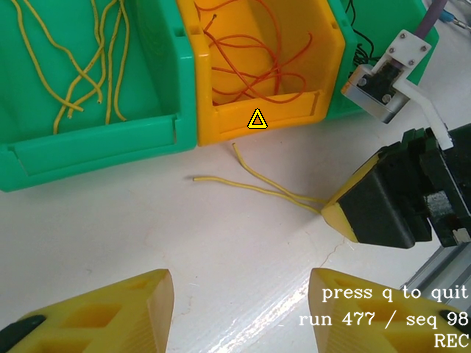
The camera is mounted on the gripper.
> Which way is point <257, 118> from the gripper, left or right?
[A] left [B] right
[B]
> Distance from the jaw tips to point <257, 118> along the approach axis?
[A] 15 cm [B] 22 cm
[A]
